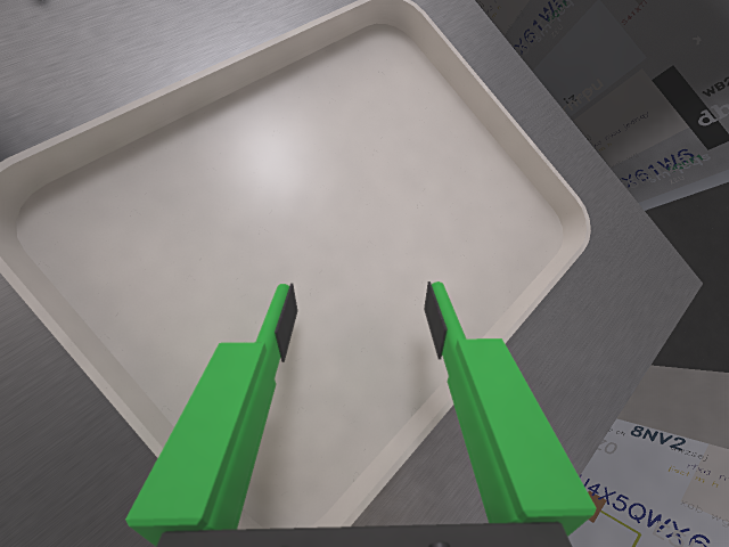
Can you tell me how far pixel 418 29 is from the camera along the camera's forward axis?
0.769ft

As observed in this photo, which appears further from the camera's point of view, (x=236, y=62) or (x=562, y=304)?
(x=562, y=304)

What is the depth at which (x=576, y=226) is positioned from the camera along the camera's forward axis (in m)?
0.23

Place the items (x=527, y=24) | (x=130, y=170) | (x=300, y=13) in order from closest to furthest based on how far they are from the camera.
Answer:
1. (x=130, y=170)
2. (x=300, y=13)
3. (x=527, y=24)

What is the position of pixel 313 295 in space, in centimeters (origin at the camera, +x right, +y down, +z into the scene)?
(-3.2, 1.4, 18.5)

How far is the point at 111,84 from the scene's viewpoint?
0.599ft

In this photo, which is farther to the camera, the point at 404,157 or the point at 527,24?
the point at 527,24

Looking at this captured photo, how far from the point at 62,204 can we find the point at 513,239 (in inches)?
11.63

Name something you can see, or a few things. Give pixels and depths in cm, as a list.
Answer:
- tray (314, 201): 19.7 cm

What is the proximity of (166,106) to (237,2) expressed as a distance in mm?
112

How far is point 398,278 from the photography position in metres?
0.20

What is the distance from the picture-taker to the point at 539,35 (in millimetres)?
469

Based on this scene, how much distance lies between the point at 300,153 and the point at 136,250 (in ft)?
0.38

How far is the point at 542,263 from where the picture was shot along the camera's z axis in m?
0.23

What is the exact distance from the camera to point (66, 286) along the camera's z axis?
0.15m

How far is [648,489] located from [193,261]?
0.62 m

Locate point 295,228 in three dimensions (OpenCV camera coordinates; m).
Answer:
(-0.045, -0.030, 0.190)

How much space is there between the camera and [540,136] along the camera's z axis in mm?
262
